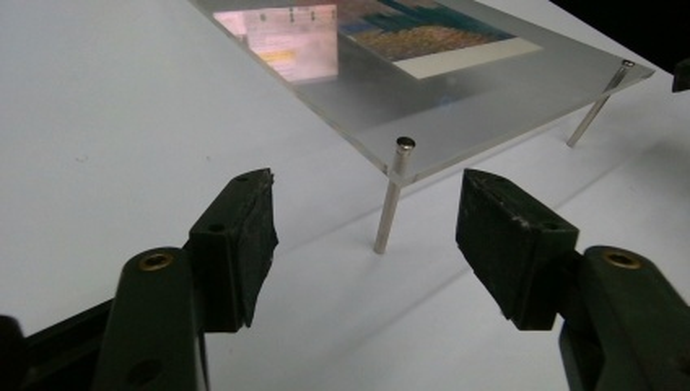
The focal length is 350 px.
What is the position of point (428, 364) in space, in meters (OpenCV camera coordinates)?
(0.037, 0.075, 0.157)

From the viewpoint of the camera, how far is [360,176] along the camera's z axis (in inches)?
8.60

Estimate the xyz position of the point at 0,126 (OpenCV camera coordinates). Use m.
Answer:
(-0.180, -0.036, 0.184)

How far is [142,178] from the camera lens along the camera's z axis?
18.4cm

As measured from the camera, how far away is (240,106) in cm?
23.3

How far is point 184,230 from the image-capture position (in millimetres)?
171

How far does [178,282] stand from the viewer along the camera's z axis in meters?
0.061

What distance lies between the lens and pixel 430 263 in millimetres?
190

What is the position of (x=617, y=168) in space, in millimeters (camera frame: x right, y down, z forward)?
(225, -22, 289)

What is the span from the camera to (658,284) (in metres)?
0.063

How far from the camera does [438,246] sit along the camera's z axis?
198mm

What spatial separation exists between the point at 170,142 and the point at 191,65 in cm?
7.6

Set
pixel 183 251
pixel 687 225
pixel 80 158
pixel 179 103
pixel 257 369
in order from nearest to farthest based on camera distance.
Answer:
pixel 183 251 < pixel 257 369 < pixel 80 158 < pixel 179 103 < pixel 687 225

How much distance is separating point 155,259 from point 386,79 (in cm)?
15.3

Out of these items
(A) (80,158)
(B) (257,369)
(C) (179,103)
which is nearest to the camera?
(B) (257,369)

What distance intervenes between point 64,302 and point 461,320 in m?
0.174

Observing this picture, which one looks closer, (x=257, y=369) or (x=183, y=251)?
(x=183, y=251)

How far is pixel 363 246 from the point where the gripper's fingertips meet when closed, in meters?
0.076

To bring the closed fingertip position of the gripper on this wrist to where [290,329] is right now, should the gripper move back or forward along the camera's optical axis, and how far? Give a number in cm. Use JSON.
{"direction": "forward", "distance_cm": 3.9}

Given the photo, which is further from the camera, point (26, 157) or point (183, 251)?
point (26, 157)

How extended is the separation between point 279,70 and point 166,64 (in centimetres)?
11.3

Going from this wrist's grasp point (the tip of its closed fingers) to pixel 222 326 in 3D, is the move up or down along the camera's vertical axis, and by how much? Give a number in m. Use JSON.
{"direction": "down", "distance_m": 0.020}

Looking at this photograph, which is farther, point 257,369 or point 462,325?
point 462,325

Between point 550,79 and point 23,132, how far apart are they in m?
0.299

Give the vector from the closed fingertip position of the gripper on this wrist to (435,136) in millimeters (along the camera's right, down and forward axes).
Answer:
(29, -33, 39)

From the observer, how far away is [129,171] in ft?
0.604
